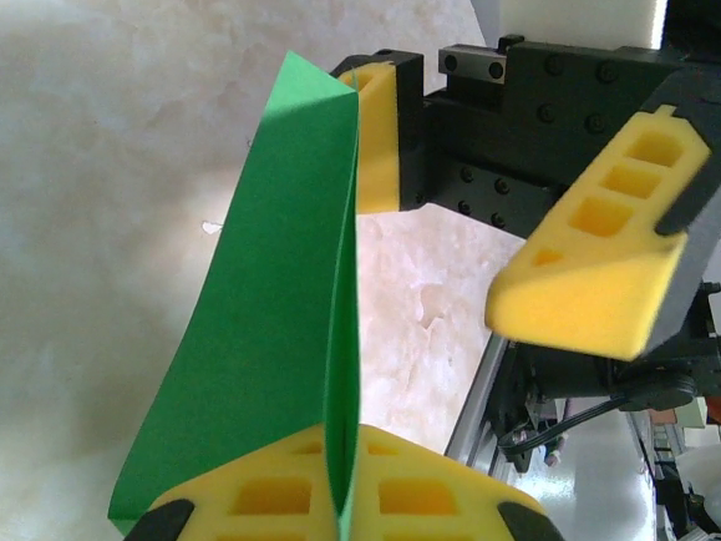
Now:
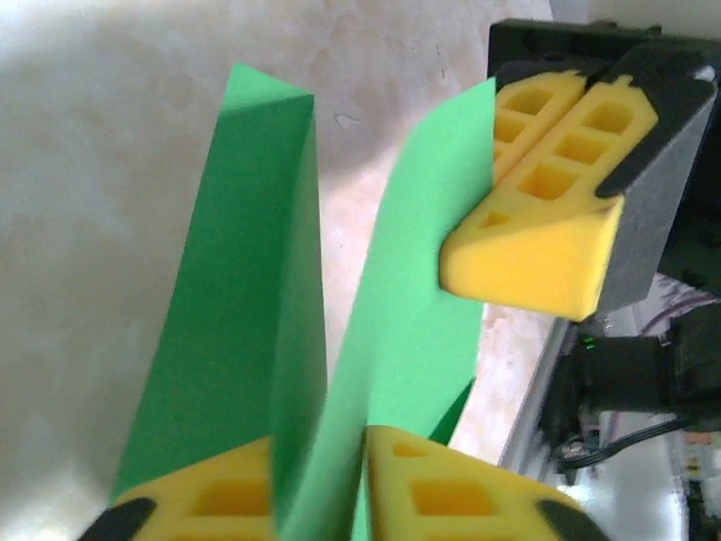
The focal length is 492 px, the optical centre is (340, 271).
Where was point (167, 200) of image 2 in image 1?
[75, 233]
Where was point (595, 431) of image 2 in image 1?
[552, 421]
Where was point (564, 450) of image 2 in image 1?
[514, 438]
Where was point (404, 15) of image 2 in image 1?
[317, 42]
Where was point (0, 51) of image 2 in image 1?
out of view
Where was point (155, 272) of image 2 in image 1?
[66, 299]
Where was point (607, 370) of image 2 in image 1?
[549, 360]
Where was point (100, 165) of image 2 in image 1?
[5, 206]
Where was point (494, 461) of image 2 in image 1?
[438, 454]
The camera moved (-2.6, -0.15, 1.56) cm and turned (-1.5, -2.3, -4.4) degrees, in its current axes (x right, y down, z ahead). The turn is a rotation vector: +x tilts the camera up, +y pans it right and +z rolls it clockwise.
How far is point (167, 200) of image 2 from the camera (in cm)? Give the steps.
Match in image 1: (75, 233)
Lens distortion: small
With the camera's turn undone = (75, 233) rotated by (1.5, 2.3, 4.4) degrees = (103, 202)
Disparity in x = 103 - 167 = -64 px
Pixels from centre = 103 - 340 = -237 px
Depth = (focal length * move right - pixels from centre * move ahead) / disparity = (492 * (-2.6) - (-237) * 1.56) / (-64) = (-1279.2 - (-369.72)) / (-64) = -909.48 / (-64) = 14.2 cm
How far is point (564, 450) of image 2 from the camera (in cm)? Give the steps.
Match in image 1: (514, 438)
Lens distortion: small
With the camera's turn undone = (514, 438) rotated by (1.5, 2.3, 4.4) degrees = (522, 440)
Disparity in x = 522 - 564 = -42 px
Pixels from centre = 522 - 340 = 182 px
Depth = (focal length * move right - pixels from centre * move ahead) / disparity = (492 * (-2.6) - 182 * 1.56) / (-42) = (-1279.2 - 283.92) / (-42) = -1563.12 / (-42) = 37.2 cm
